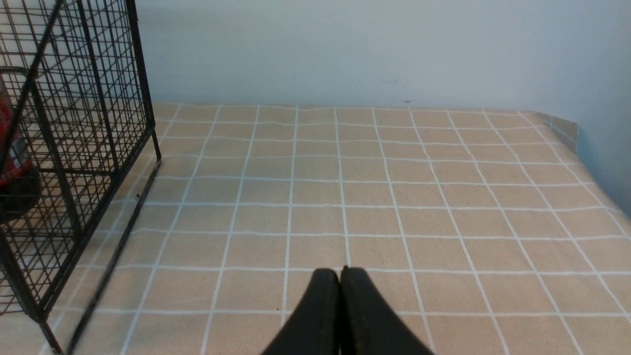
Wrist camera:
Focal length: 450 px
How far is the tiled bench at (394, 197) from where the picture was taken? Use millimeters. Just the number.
430

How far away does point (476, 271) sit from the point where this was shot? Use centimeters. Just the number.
34.9

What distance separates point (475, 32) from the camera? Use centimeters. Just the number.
55.6

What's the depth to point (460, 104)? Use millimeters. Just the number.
612

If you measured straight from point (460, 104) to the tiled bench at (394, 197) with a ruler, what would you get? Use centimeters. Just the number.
25.0

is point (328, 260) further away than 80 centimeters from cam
no

